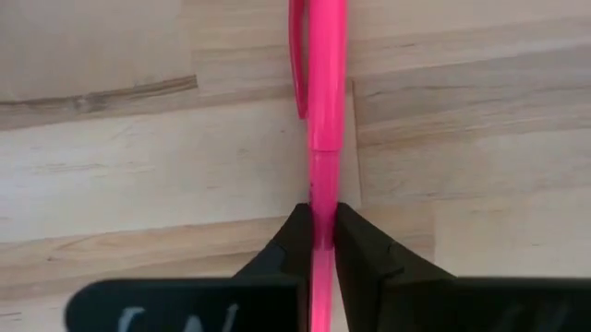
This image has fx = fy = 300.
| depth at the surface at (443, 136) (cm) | 9.8 |
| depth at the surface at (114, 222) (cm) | 11.0 |
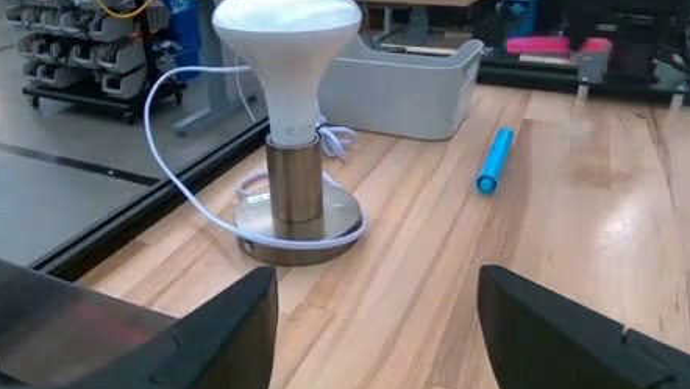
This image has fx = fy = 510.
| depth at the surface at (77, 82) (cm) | 320.0 |
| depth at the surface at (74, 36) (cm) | 288.7 |
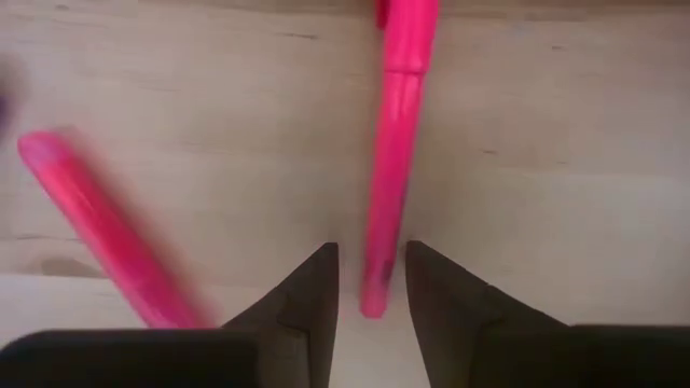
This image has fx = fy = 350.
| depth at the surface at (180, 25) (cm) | 8.7 |
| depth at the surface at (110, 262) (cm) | 10.4 |
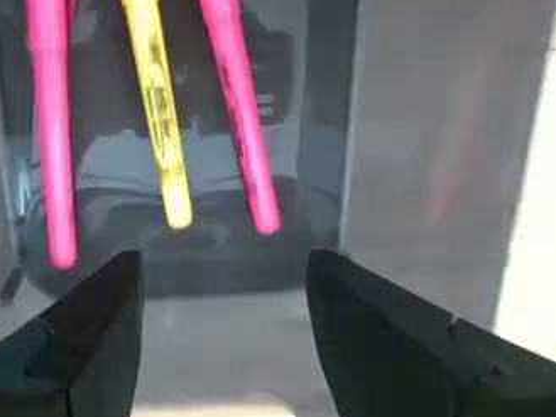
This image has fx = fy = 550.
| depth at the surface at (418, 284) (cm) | 23.6 |
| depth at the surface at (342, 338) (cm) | 9.4 |
